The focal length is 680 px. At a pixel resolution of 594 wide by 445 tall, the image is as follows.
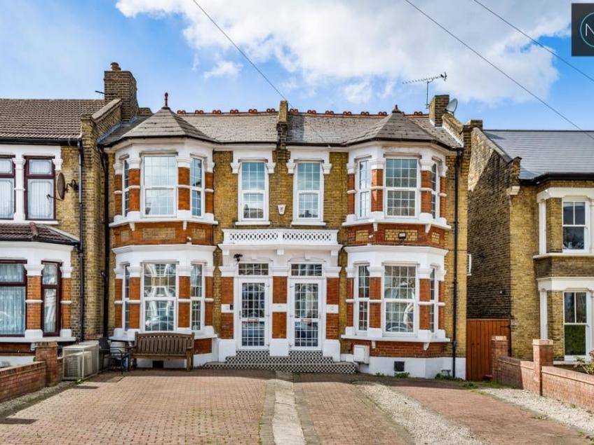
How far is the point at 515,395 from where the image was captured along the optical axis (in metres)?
17.3

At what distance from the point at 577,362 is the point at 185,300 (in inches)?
477

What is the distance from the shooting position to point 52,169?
69.4ft

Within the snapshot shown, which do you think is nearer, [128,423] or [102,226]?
[128,423]

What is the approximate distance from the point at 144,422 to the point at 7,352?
940cm

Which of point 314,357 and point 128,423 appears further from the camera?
point 314,357

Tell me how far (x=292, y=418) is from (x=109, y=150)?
12.1 m

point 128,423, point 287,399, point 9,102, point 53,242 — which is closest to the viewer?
point 128,423

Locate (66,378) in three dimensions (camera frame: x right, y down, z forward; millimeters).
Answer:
(-5803, 3915, 16996)

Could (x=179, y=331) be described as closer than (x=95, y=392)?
No

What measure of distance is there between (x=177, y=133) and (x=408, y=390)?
33.1ft

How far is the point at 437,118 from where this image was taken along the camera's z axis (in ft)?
78.2

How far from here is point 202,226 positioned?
21.2m

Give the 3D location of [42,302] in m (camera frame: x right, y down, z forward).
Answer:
(-7.56, 2.38, 20.07)

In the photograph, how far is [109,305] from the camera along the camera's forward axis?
2157 centimetres

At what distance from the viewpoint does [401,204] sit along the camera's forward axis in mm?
20982

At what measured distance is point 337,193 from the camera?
71.5ft

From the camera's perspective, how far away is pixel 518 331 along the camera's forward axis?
22143 mm

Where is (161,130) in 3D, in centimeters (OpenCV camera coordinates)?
(-416, -283, 2081)

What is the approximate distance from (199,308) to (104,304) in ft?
10.4

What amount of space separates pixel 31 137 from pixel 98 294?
210 inches

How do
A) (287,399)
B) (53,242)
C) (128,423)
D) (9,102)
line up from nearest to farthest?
(128,423) → (287,399) → (53,242) → (9,102)

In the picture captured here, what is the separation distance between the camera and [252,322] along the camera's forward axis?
21.6 meters
